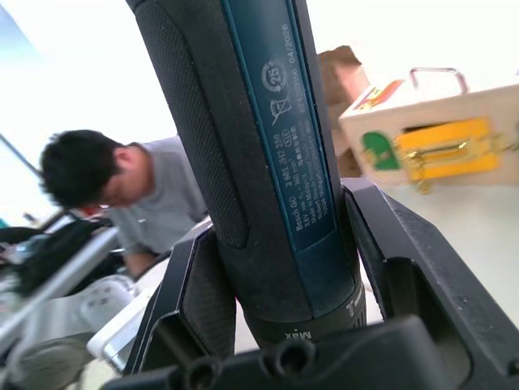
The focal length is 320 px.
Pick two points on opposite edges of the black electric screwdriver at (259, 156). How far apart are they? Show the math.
Real span: about 3.1 cm
Opposite edges: (197, 180), (329, 131)
Span in pixels = sqrt((329 - 197)^2 + (180 - 131)^2) = 141 px
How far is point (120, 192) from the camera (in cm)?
86.4
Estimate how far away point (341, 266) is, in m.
0.079
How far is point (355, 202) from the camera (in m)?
0.072
